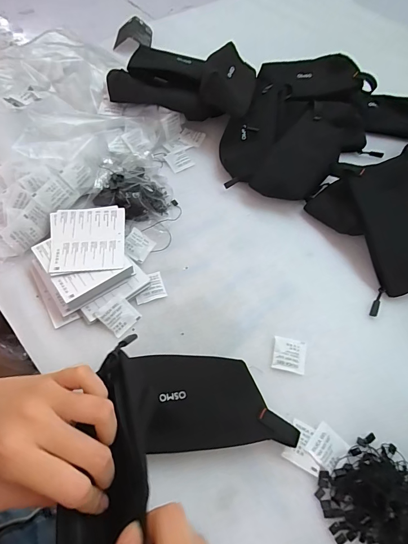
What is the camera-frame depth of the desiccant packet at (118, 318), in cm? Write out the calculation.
Opposite edges: (102, 306), (130, 333)
Real size across the line of sight: about 4.7 cm
Size in pixels = sqrt((130 - 102)^2 + (333 - 306)^2) = 39 px
Focal length: about 340 px
Depth = focal length * real size / size in pixels = 340 * 4.7 / 39 = 41.0 cm
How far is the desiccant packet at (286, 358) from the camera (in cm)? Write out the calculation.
Opposite edges: (272, 353), (305, 358)
Real size across the line of sight: about 4.1 cm
Size in pixels = sqrt((305 - 272)^2 + (358 - 353)^2) = 33 px
Depth = focal length * real size / size in pixels = 340 * 4.1 / 33 = 42.2 cm
